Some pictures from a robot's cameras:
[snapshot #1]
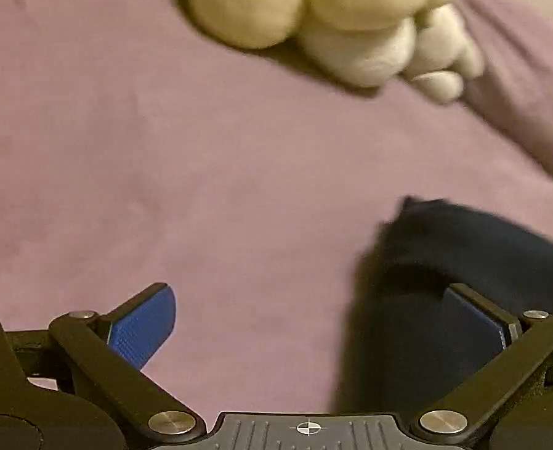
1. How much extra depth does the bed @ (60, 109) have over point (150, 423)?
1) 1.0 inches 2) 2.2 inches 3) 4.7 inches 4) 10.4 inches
4
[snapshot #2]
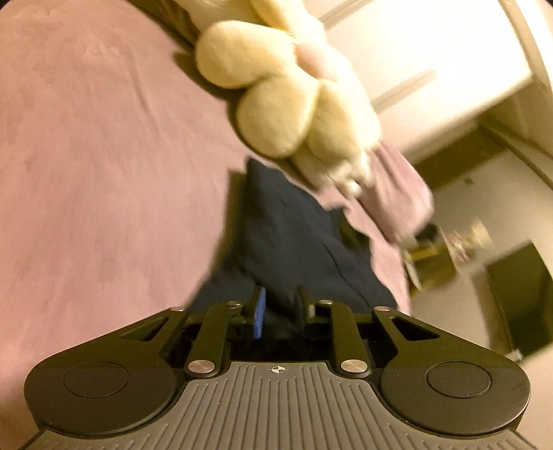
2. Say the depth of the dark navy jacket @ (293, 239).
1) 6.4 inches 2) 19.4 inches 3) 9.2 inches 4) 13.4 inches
4
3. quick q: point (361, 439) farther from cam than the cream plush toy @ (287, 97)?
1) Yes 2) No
2
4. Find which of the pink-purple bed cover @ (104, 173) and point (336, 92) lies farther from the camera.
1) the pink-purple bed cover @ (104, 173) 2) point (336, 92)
2
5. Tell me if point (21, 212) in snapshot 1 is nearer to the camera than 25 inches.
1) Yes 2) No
1
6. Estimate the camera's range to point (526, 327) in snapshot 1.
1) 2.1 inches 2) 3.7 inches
2
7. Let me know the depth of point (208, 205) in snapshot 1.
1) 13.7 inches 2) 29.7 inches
1
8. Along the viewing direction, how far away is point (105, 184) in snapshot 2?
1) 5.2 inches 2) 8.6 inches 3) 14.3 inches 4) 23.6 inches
2
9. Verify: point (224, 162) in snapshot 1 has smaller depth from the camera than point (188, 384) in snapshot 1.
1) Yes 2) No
2
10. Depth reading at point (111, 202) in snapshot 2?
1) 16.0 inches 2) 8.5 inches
2
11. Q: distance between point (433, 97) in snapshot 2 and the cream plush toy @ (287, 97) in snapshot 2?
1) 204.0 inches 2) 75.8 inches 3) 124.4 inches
2
